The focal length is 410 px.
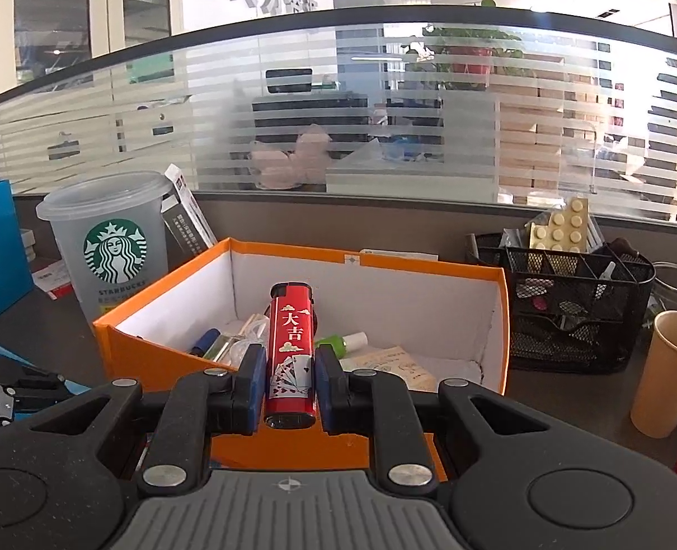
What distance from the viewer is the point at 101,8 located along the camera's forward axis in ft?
2.919

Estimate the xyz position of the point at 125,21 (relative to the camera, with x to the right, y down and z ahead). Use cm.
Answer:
(-65.6, -80.8, 102.1)

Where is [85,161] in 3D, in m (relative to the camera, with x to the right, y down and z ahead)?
(-0.422, -0.189, 0.591)

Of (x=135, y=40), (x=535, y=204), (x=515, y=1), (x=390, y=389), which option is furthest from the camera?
(x=515, y=1)

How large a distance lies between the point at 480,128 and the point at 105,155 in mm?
552

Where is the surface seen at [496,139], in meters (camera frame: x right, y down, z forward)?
(0.180, -0.147, 0.426)

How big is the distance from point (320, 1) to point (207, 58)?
445.4cm

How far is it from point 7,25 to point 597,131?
1167 mm

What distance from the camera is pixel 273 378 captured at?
0.421 ft

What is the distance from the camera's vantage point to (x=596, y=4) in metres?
3.691

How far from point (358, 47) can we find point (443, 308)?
0.298m

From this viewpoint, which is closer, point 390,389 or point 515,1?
point 390,389

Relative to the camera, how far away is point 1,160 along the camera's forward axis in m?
0.660

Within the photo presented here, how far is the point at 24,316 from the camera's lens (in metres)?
0.489

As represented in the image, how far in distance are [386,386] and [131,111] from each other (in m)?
0.599

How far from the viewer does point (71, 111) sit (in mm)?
558

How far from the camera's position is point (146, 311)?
0.339 meters

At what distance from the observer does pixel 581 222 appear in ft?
1.352

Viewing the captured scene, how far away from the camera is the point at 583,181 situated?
1.357ft

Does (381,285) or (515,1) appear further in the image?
(515,1)

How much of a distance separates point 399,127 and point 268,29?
19.8cm

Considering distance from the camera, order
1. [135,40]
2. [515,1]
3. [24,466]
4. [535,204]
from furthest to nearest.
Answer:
[515,1]
[135,40]
[535,204]
[24,466]

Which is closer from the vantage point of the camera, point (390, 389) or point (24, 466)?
point (24, 466)
